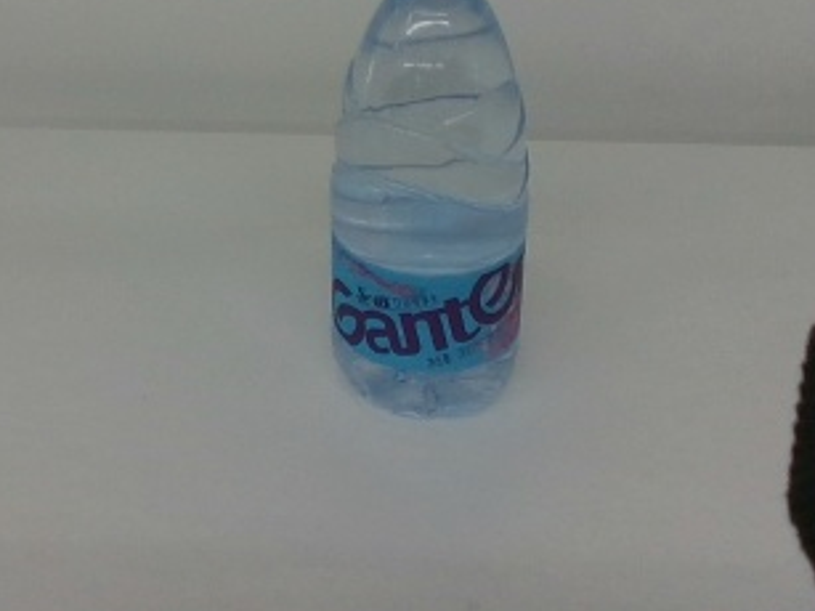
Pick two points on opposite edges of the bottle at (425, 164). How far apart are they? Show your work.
Physical span: about 5.8 cm
Endpoints: (335, 164), (526, 164)
Span in pixels = 526 - 335 = 191 px
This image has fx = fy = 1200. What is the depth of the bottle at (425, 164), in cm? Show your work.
Distance from the camera = focal length * physical span / span in pixels = 1200 * 5.8 / 191 = 36.4 cm
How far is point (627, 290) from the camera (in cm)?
47.1
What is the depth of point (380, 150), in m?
0.351
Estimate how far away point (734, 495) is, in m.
0.369
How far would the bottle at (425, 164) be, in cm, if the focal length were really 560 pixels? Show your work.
Distance from the camera = focal length * physical span / span in pixels = 560 * 5.8 / 191 = 17.0 cm
